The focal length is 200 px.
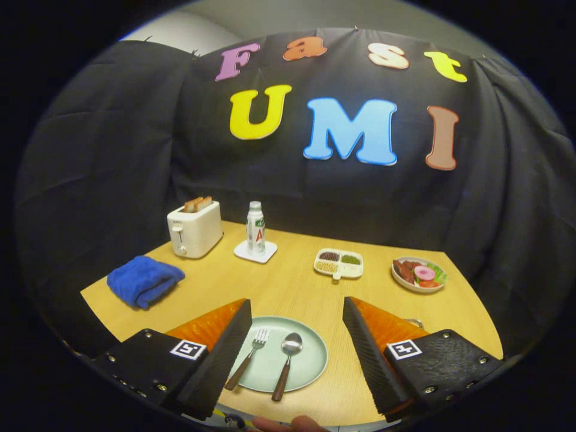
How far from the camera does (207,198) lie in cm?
67.4

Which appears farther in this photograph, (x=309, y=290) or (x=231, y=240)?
(x=231, y=240)

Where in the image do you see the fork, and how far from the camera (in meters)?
[249, 357], 0.250 meters

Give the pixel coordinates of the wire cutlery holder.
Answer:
[414,323]

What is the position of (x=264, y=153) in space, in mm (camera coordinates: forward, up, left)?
(781, 297, 99)

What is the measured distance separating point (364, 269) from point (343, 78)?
84.6cm

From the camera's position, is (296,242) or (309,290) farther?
(296,242)

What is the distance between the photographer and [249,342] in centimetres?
29.0

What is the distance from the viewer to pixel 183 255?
0.58 metres

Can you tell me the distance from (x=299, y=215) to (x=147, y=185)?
87.8cm

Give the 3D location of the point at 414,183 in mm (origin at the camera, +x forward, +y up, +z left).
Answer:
(626, 146, -476)

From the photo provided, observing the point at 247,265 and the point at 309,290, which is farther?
the point at 247,265

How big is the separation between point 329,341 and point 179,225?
0.54 metres

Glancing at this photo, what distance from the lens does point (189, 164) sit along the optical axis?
36.71 inches

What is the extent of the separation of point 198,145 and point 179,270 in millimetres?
735

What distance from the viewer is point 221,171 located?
87.5cm

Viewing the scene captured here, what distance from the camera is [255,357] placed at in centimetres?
25.4

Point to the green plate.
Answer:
(311, 360)

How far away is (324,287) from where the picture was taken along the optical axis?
491mm

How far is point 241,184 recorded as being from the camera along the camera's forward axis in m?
0.86

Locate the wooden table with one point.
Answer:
[297,288]
